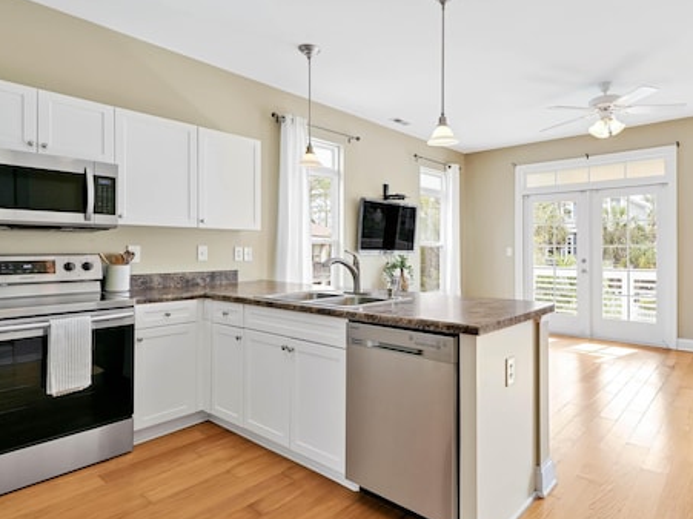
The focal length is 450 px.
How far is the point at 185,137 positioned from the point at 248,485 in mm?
2321

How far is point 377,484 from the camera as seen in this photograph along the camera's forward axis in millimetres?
2087

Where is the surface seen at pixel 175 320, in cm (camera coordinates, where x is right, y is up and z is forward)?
(-107, -38, 307)

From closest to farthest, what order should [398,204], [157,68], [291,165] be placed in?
[157,68]
[291,165]
[398,204]

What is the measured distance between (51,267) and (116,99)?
1263mm

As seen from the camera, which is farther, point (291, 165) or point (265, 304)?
point (291, 165)

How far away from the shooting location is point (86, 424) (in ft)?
8.82

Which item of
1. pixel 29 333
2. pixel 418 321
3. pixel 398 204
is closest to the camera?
pixel 418 321

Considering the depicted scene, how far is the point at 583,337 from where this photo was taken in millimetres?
5592

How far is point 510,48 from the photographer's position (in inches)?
128

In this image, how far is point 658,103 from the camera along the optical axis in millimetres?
4302

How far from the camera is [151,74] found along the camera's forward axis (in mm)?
3515

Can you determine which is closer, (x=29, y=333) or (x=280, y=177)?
(x=29, y=333)

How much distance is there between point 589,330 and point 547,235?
1.39 m

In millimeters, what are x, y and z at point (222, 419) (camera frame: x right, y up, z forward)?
(-809, -1071, 3180)

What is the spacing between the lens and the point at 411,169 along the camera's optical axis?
5817 millimetres

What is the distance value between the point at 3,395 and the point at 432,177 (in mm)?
5115

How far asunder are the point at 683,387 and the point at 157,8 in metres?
4.89

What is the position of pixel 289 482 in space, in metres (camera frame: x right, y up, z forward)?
(-0.28, -1.16, 2.43)

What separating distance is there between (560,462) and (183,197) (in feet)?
9.78

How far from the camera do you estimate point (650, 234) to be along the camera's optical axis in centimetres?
503

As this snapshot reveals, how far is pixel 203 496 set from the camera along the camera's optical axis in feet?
7.70
